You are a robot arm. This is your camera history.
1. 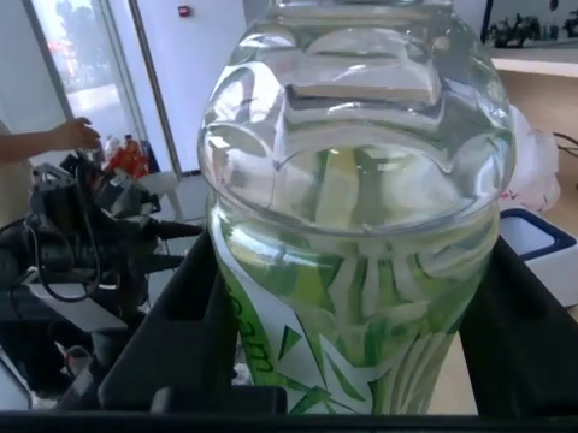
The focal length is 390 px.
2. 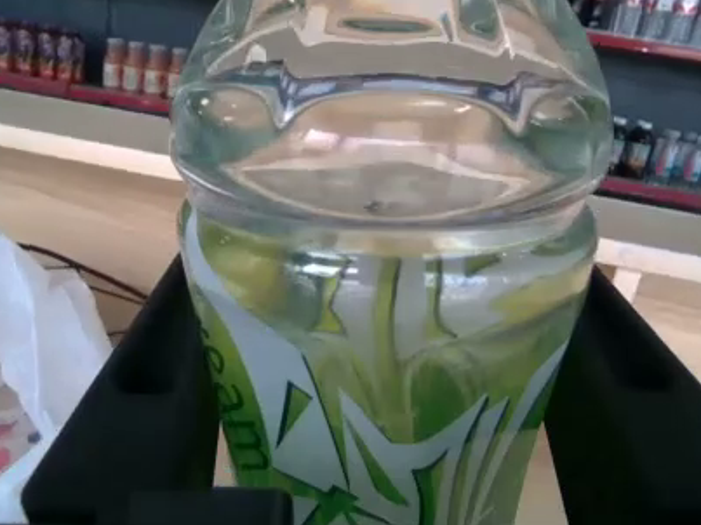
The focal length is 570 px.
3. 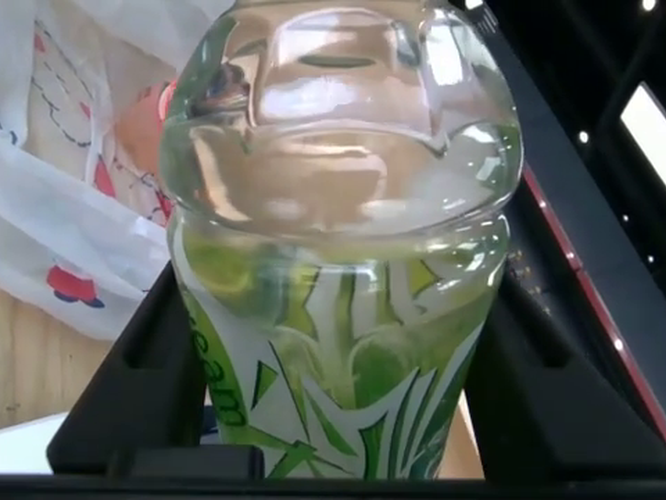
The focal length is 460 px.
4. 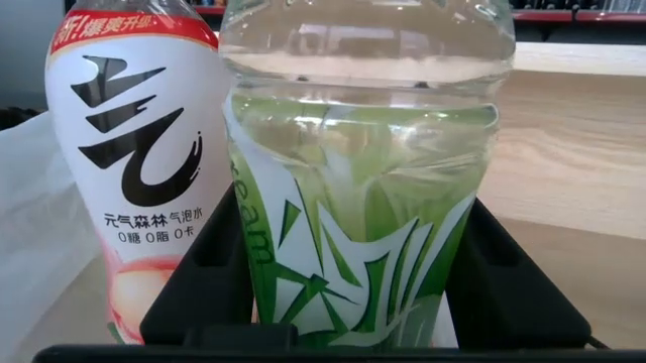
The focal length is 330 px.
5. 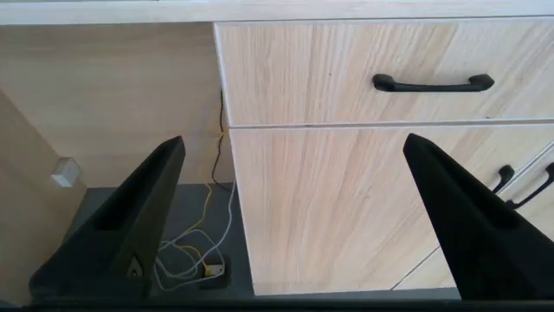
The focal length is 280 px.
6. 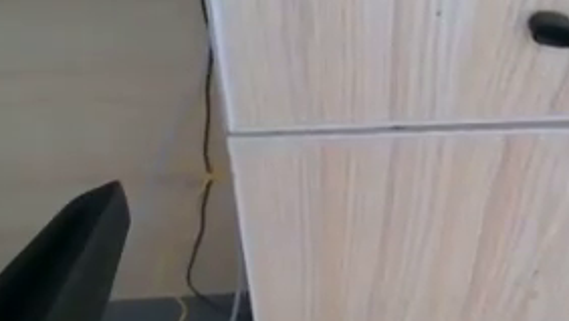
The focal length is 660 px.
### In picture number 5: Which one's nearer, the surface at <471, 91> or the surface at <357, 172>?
The surface at <471, 91>, it seems.

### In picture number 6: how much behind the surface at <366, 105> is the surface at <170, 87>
I'd say 55.4cm.

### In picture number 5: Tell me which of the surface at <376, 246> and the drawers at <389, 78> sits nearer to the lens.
The drawers at <389, 78> is closer to the camera.

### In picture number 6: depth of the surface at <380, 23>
It's about 35.2cm away.

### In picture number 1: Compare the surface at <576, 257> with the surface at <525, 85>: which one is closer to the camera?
The surface at <576, 257>.

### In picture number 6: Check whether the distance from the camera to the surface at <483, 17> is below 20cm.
Nope.

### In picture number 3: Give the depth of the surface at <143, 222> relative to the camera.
Close to 23.3cm.

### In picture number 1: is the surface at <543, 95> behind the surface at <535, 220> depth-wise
Yep.

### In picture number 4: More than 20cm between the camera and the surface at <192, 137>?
Nope.

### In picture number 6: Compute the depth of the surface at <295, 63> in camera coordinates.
It's roughly 37.0cm from the lens.

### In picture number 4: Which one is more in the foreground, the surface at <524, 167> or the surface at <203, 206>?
The surface at <203, 206> is closest.

